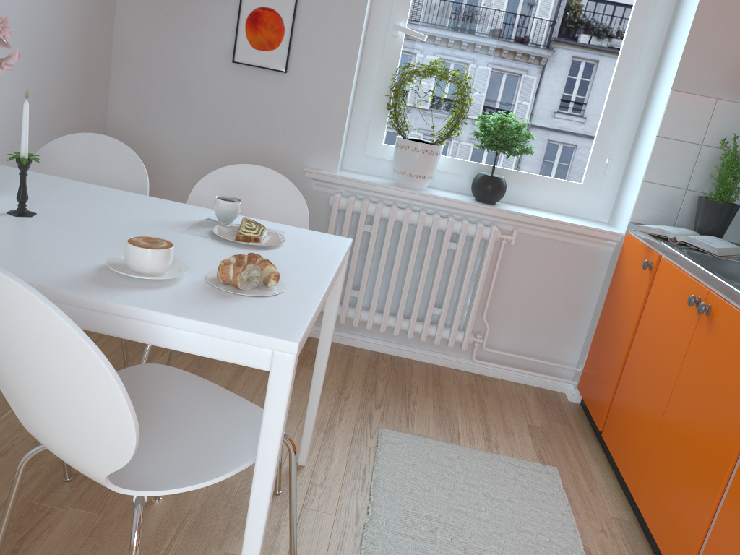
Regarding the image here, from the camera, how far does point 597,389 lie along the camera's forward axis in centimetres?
268

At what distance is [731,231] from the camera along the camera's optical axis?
2.69 m

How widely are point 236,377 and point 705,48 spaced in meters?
2.27

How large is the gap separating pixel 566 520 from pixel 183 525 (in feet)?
3.93

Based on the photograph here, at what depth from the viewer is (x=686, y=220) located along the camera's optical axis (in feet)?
8.87

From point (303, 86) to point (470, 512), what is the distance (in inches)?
73.3

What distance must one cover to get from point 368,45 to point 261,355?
216cm

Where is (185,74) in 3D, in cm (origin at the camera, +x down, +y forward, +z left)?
(-88, 287, 74)

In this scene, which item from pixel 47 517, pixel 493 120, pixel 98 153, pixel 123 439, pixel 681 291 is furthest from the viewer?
pixel 493 120

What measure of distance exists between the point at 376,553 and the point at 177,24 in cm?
229

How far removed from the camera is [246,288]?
1.30 metres

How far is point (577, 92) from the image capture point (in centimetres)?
286

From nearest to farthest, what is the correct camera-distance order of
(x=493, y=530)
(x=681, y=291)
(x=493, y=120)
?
(x=493, y=530), (x=681, y=291), (x=493, y=120)

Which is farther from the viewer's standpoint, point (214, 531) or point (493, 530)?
point (493, 530)

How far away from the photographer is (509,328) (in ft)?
9.87

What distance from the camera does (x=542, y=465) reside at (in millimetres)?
2360

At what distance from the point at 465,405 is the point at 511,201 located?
991 mm

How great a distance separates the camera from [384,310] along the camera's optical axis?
292cm

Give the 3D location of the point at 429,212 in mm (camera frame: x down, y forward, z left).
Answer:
(-260, 2897, -356)

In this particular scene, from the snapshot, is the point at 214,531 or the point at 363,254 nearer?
the point at 214,531

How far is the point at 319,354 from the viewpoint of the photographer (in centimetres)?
197

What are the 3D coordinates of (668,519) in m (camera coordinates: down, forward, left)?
(0.73, 1.88, -0.94)

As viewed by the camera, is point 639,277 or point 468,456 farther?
point 639,277
